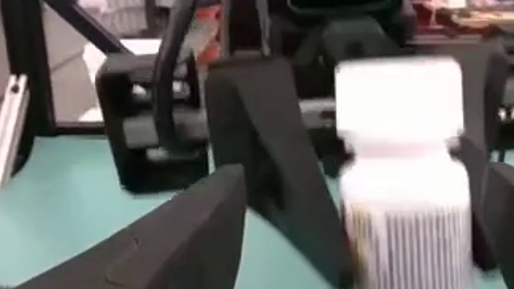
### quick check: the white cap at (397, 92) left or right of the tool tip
right

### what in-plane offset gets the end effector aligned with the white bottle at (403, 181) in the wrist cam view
13 mm right, 12 mm down

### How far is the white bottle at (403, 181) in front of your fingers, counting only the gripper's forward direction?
~21 mm

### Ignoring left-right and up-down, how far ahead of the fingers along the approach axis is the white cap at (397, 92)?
~36 mm

